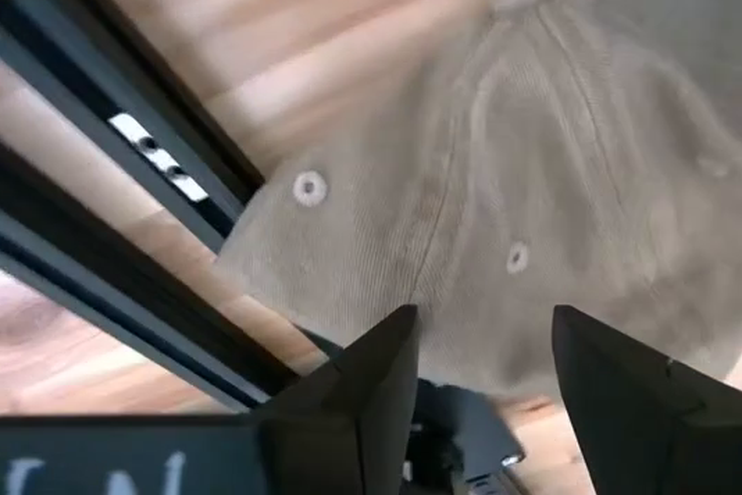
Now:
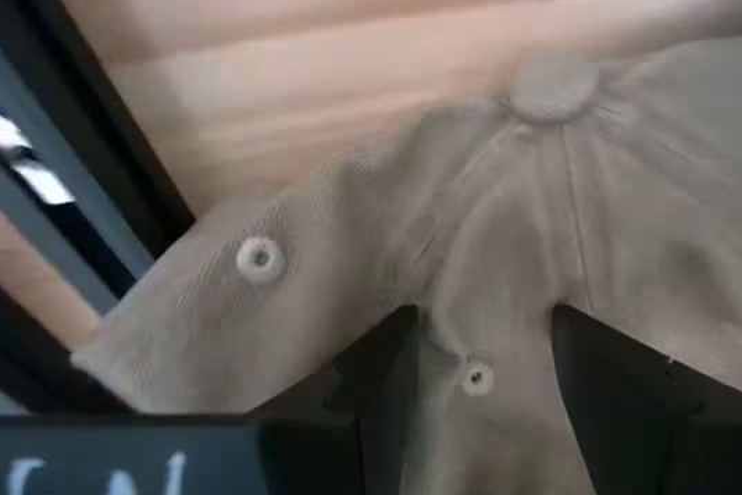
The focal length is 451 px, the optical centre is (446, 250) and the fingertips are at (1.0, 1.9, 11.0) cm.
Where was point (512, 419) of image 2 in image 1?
[545, 290]
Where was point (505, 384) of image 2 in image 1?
[537, 258]
